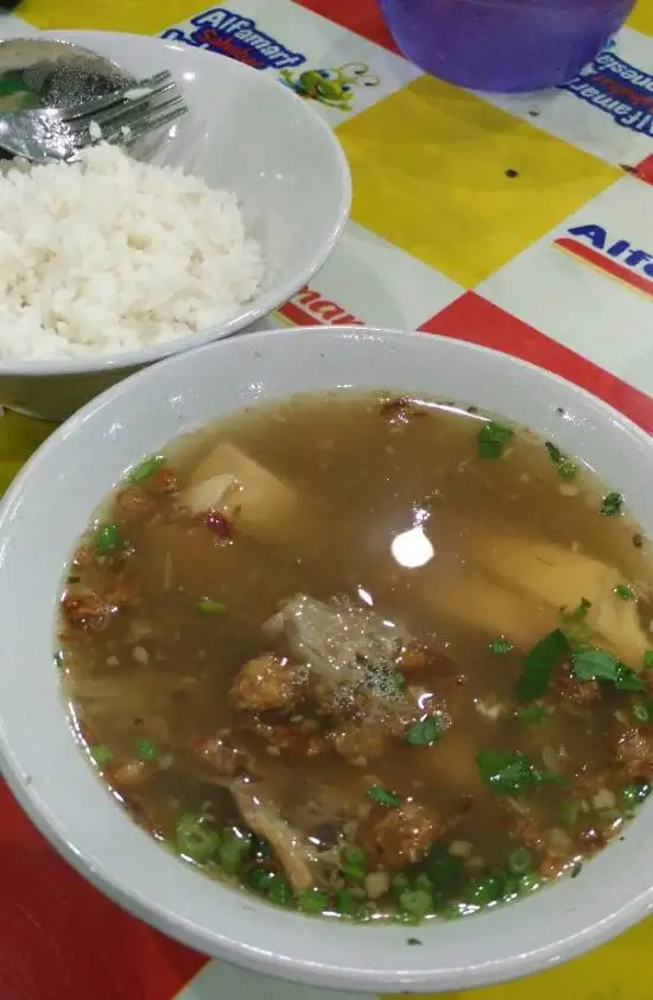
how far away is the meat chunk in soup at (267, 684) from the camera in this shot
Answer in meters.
It's about 0.347 m away.
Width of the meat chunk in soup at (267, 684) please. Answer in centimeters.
It measures about 1.9 cm.
